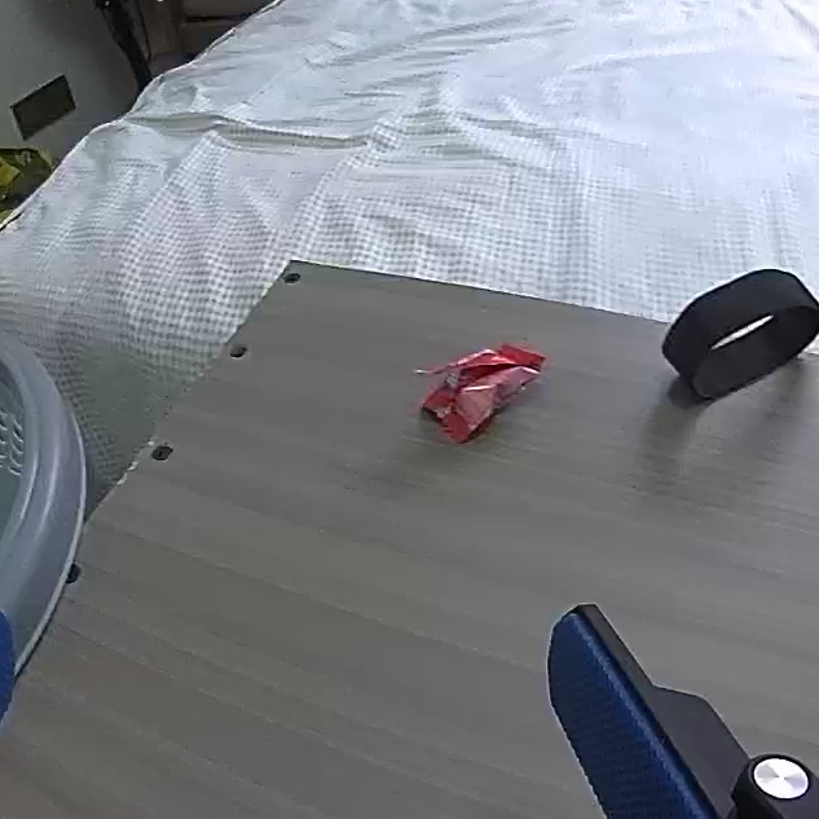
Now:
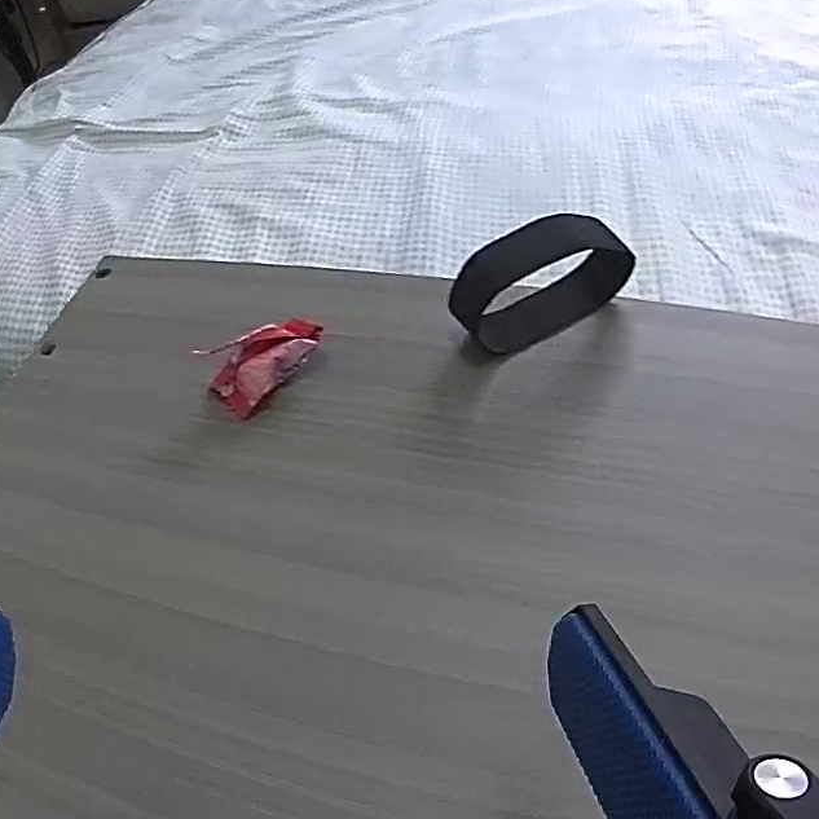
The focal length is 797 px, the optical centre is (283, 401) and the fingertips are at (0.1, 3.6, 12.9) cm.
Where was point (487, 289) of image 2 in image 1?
[704, 337]
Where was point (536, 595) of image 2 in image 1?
[733, 631]
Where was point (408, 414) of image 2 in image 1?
[618, 450]
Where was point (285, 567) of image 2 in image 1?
[509, 593]
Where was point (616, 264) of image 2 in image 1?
[809, 321]
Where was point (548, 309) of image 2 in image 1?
[746, 359]
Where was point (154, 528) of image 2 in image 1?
[372, 546]
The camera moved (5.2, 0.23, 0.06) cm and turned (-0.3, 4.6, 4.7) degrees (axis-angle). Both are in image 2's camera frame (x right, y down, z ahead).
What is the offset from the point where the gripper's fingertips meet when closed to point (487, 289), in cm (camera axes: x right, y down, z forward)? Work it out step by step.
Match in image 1: (704, 337)
Lens distortion: too large to triangulate
Depth by eye ≈ 24.4 cm
Right of the camera ≈ 6.4 cm
Down from the camera ≈ -3.6 cm
Offset = (right, down, depth) − fingertips = (6.4, -3.6, 24.4) − (0.1, 3.6, 12.9) = (6.3, -7.2, 11.5) cm
Would the fingertips close on that exact spot? no
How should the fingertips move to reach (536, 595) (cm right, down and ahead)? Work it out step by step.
Match in image 1: (733, 631)
Lens distortion: too large to triangulate
Depth by eye ≈ 20.3 cm
Right of the camera ≈ 6.8 cm
Down from the camera ≈ 5.2 cm
Offset = (right, down, depth) − fingertips = (6.8, 5.2, 20.3) − (0.1, 3.6, 12.9) = (6.7, 1.6, 7.4) cm
Would the fingertips close on that exact spot? no
